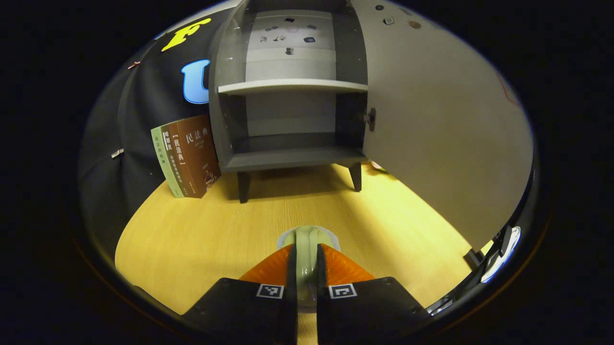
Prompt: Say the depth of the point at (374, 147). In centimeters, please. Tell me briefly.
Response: The point at (374, 147) is at a depth of 31.2 centimetres.

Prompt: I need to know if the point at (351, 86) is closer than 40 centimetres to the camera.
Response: Yes

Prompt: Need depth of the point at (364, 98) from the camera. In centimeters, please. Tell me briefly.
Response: The point at (364, 98) lies at roughly 33.9 centimetres from the camera.

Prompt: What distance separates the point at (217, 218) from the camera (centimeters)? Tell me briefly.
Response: The point at (217, 218) has a depth from the camera of 33.7 centimetres.

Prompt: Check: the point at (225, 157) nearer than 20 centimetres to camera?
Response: No

